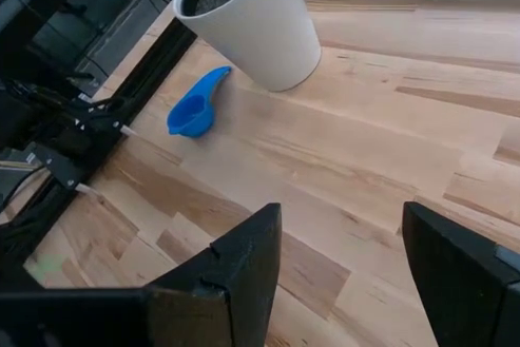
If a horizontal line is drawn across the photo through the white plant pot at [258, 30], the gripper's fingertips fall below it.
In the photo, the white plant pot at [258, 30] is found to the left of the gripper.
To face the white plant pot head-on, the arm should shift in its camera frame up.
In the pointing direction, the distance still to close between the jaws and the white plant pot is 268mm.
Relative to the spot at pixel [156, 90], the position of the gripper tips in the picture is lower.
